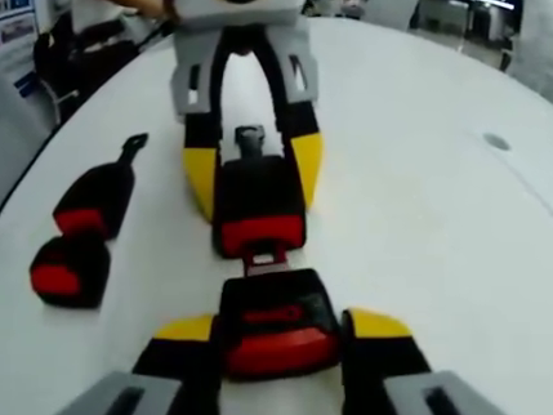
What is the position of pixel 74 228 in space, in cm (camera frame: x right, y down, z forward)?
(-14.0, 1.6, 15.1)

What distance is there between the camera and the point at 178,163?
0.232 m

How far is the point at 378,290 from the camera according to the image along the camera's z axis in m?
0.137

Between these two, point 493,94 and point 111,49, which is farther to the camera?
point 111,49

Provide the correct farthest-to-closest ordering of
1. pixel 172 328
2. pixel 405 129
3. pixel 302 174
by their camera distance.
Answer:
pixel 405 129 > pixel 302 174 > pixel 172 328

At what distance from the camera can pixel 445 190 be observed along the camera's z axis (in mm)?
193

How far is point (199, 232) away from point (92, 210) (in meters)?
0.076

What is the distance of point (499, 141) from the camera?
0.255 m

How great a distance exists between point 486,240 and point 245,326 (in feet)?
0.569

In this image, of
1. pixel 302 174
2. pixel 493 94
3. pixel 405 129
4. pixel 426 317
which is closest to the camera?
pixel 426 317

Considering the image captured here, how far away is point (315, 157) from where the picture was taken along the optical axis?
16.6 cm

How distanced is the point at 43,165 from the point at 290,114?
332 mm

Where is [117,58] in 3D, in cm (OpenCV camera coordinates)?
(-65.9, -61.2, 86.4)

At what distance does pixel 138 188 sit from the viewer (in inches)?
8.19

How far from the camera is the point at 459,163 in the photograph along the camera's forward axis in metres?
0.219

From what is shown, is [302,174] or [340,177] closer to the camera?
[302,174]

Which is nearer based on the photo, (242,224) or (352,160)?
(242,224)

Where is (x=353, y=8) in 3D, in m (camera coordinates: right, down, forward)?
(1.349, -3.393, 3.609)

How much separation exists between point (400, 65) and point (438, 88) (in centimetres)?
14.0

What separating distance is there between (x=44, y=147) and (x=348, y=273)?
447 mm

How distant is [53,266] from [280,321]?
0.129m

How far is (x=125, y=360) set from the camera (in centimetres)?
10.9

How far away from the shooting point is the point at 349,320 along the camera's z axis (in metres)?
0.099
